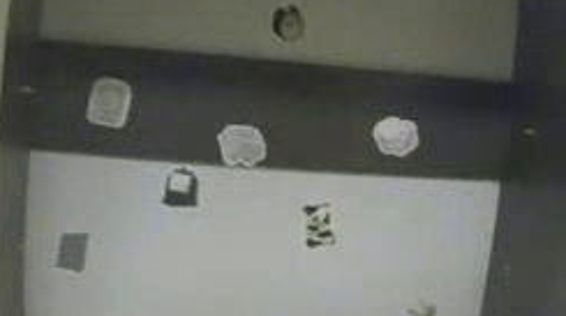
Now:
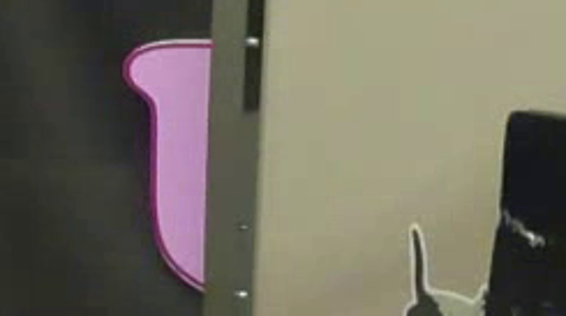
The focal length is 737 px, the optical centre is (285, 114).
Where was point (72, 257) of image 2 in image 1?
out of view
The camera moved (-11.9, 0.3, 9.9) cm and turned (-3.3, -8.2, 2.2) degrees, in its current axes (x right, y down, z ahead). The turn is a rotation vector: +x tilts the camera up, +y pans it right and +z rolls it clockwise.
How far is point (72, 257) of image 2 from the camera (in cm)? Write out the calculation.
In image 1: out of view, so can't triangulate
Depth ≈ 71.7 cm
